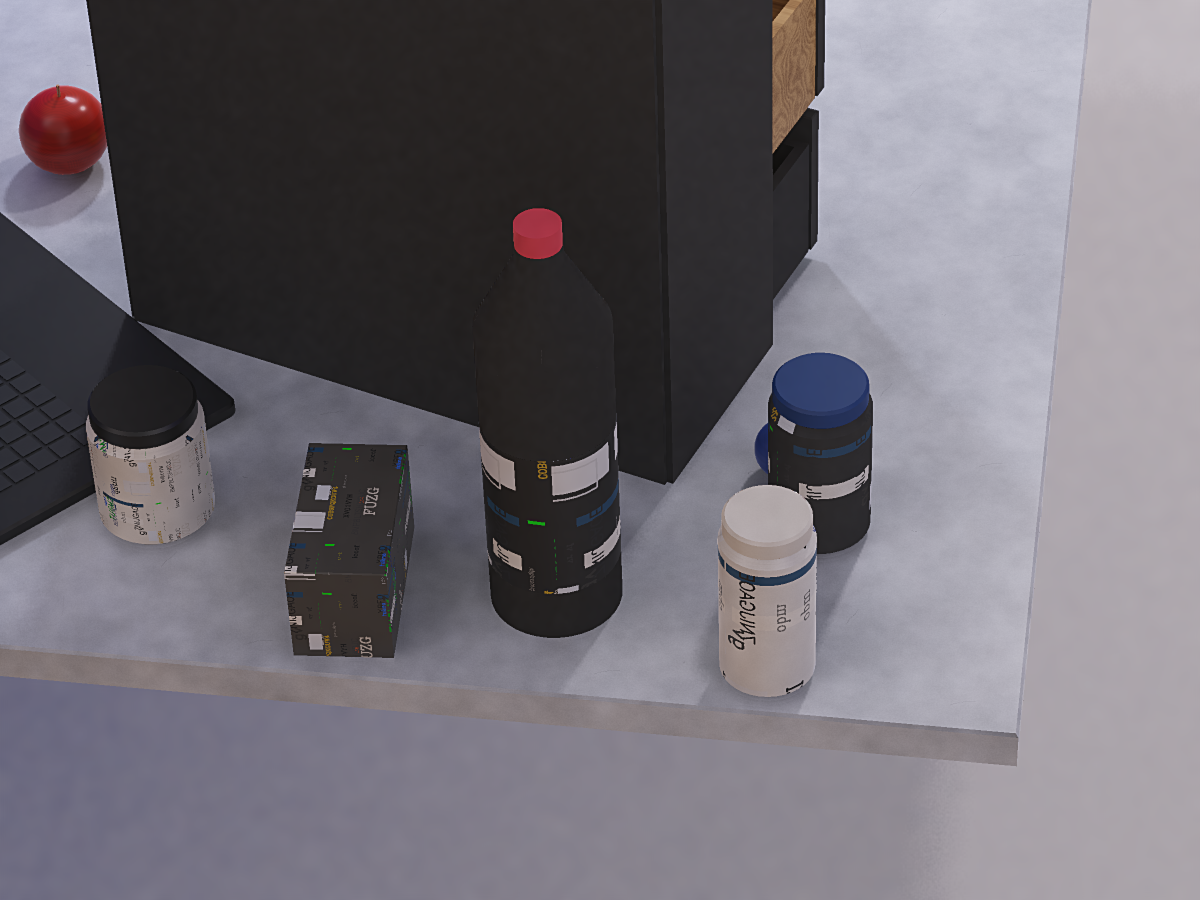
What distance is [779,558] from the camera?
235.6 centimetres

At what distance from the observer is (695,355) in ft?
8.417

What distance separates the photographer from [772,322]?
2691 millimetres

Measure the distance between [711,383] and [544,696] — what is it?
0.932 feet

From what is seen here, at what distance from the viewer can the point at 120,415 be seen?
98.90 inches

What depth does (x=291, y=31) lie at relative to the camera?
2.491m

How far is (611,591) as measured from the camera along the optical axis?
248.7 centimetres

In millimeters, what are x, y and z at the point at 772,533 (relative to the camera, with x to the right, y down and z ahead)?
(107, 52, 2354)

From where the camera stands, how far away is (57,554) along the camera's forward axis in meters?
2.562

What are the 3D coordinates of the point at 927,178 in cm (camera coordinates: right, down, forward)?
(24.6, -20.4, 284.6)

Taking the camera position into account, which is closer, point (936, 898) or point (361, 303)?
point (361, 303)

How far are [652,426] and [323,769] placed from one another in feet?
3.829

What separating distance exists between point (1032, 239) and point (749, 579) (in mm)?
532

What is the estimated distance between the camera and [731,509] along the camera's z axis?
7.782 feet

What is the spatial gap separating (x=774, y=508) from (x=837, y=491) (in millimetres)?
133

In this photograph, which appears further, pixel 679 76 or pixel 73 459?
pixel 73 459

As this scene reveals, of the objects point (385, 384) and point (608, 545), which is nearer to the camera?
point (608, 545)
